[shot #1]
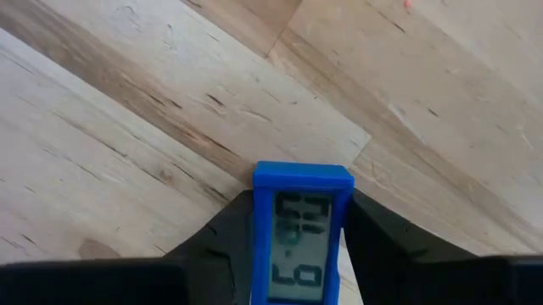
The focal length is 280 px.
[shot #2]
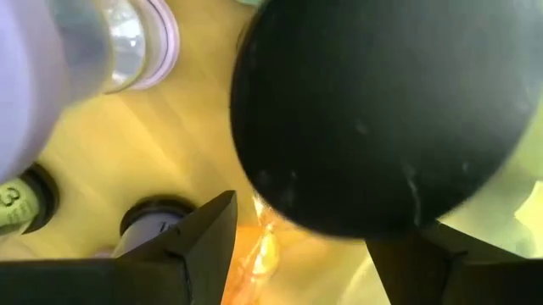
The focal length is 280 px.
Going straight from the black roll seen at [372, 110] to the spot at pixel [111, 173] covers 14 cm.
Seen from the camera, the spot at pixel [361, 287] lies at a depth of 15 cm.
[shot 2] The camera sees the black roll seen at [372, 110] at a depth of 5 cm.
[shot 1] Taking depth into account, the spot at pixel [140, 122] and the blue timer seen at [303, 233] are 7 cm apart.
